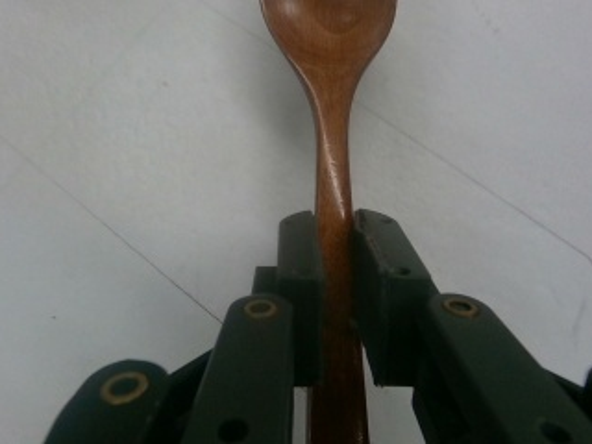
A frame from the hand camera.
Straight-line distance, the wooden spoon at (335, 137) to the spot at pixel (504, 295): 8.7 cm.
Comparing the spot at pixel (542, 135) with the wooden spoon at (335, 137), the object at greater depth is the spot at pixel (542, 135).
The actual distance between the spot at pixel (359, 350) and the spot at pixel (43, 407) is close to 12.0 cm.
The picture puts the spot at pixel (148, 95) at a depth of 15.8 cm.
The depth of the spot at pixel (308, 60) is 10.4 cm.
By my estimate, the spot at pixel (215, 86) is 15.7 cm from the camera.
